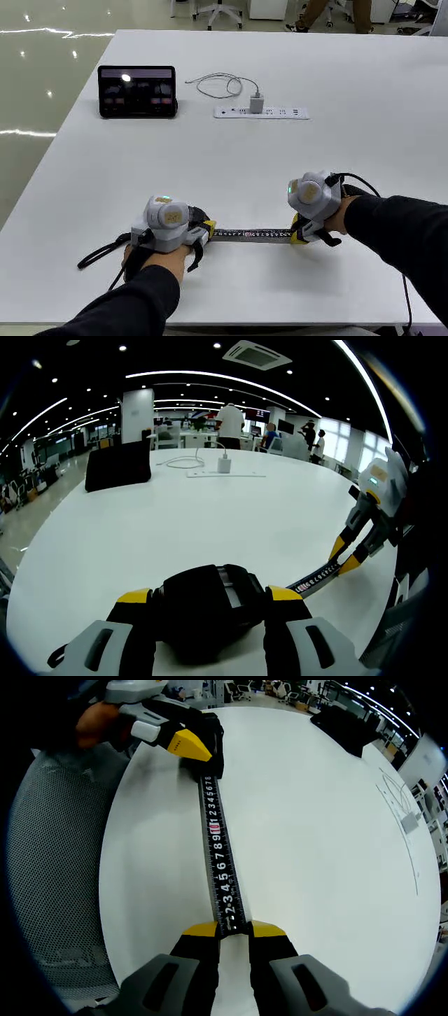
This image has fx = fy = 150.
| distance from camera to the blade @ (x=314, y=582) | 0.160 m |
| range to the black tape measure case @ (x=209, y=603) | 0.072 m |
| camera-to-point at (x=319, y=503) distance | 0.403 m |
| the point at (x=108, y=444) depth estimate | 4.093 m |
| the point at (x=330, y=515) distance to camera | 0.343 m |
